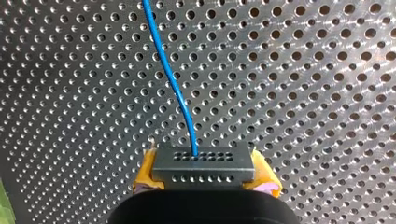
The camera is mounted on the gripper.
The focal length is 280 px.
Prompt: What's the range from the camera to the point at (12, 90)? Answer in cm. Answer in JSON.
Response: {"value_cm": 36.1}

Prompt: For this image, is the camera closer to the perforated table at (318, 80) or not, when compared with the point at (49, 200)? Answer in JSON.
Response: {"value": true}

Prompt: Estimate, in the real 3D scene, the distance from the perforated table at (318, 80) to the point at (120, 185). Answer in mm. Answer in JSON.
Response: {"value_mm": 284}

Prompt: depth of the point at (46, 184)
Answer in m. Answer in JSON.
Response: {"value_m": 0.423}

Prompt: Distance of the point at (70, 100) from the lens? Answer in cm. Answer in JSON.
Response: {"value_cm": 34.7}

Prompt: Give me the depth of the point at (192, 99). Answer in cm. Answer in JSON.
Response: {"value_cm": 31.0}

